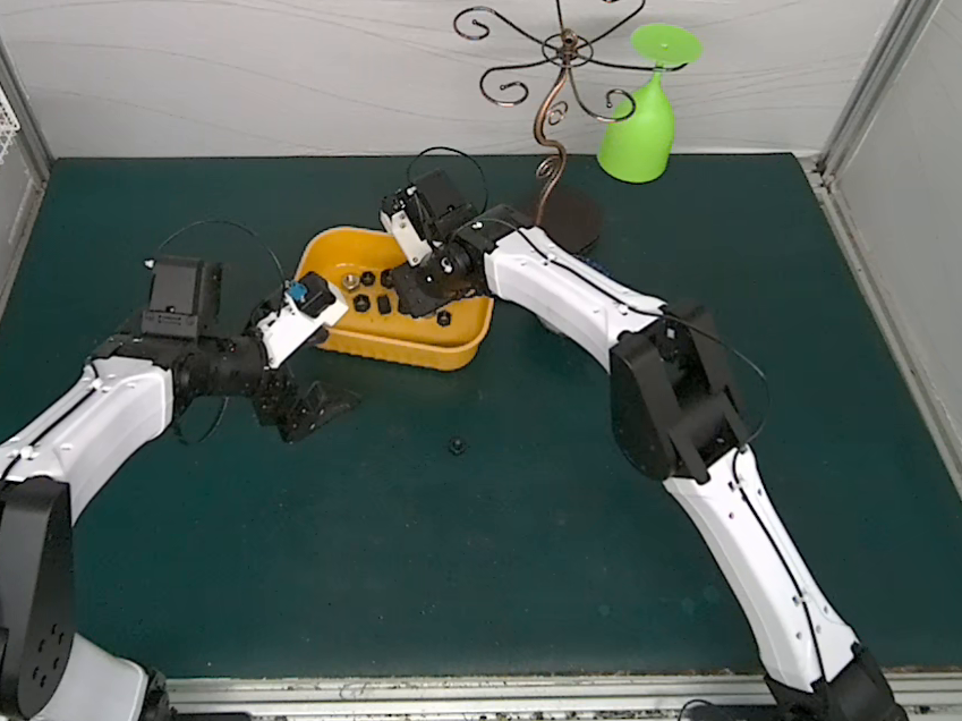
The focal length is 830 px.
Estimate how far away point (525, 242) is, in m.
0.764
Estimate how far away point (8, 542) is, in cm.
44.9
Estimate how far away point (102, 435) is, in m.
0.547
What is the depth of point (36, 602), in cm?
44.2
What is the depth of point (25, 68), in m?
1.131
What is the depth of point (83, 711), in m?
0.572
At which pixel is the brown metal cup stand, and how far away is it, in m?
(569, 53), 0.903 m
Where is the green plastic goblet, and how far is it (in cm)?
(639, 147), 95.6 cm
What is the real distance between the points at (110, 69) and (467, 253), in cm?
61.0
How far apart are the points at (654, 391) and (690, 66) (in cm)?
39.1
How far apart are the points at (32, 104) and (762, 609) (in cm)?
107.6
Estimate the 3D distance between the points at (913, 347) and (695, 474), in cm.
61.1
